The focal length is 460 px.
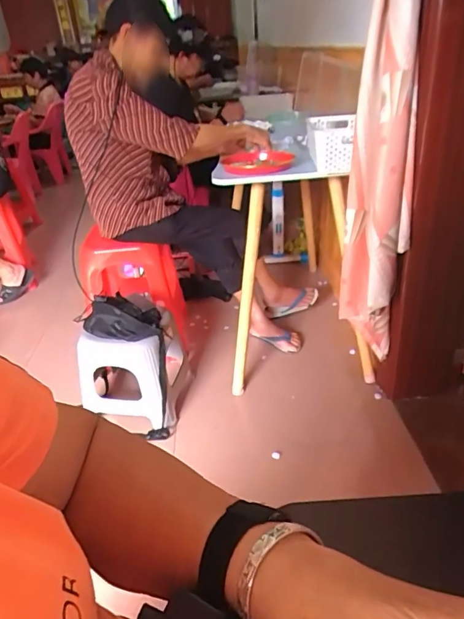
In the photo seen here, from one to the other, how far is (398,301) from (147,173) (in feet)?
2.884

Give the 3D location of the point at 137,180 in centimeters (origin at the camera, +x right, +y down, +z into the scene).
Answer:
(-30.8, -42.1, 150.1)

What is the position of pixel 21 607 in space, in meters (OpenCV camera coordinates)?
(-0.082, 0.115, 0.178)

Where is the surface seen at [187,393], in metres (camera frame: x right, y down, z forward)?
(-0.157, 0.296, 1.619)

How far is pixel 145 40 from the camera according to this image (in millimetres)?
1346

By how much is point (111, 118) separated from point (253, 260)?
58.4cm

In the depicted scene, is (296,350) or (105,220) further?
(296,350)

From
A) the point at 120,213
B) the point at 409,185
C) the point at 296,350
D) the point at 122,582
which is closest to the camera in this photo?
the point at 122,582

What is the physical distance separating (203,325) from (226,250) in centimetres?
46.9

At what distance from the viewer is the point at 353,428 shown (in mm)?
1462

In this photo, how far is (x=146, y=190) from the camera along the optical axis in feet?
4.968

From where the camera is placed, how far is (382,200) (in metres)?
1.194

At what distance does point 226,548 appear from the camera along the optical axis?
234mm

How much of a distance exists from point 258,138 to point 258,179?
7.10 inches

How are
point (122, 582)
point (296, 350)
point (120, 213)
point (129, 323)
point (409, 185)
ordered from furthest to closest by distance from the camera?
point (296, 350) > point (120, 213) > point (129, 323) > point (409, 185) > point (122, 582)

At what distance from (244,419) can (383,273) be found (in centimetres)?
66.3

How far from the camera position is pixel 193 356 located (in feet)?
5.590

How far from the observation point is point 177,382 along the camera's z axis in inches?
65.40

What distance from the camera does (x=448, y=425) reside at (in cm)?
147.5

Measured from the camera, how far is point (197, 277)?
7.473 feet

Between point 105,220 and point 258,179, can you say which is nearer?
point 258,179

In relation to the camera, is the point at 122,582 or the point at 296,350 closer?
the point at 122,582

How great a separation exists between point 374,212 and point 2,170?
1.722 metres
